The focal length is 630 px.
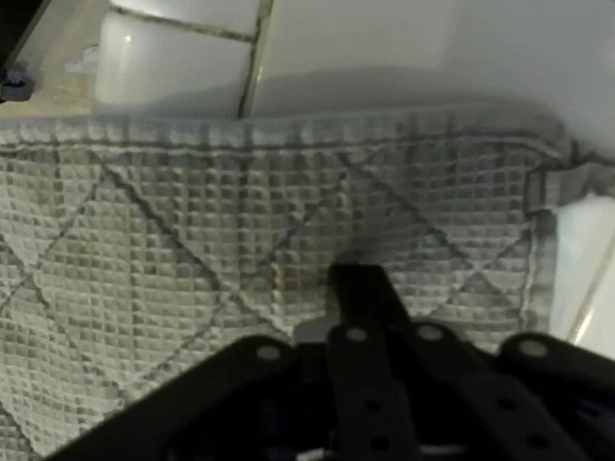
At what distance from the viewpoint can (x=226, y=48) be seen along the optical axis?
16.6 cm

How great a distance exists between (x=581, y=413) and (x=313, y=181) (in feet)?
0.28

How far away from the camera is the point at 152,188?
16.8cm

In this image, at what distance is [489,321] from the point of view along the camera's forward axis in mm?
193

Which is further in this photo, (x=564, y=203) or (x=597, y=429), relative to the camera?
(x=564, y=203)

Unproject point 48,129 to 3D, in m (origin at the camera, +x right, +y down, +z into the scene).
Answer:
(-0.071, -0.028, 0.167)

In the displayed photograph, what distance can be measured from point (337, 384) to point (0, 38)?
3.323 feet

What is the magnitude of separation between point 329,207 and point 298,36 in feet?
0.15

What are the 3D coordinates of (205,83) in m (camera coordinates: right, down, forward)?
(-0.028, -0.040, 0.169)

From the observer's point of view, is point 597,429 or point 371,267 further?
point 371,267

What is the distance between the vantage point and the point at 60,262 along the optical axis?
0.582 ft

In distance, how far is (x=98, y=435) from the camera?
9.4cm

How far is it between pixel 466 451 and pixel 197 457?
0.04 m

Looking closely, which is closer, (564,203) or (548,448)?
(548,448)

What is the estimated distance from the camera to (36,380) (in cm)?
19.3

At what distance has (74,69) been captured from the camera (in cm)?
112.0

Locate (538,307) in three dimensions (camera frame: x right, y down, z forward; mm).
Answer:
(67, 23, 194)

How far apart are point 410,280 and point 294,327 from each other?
0.118 feet

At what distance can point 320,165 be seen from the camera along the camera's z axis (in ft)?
0.56

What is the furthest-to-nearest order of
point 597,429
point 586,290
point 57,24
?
point 57,24 → point 586,290 → point 597,429

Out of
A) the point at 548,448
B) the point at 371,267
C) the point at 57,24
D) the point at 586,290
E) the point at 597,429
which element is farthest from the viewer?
the point at 57,24

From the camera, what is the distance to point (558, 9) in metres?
0.17

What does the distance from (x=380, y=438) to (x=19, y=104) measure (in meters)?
1.20
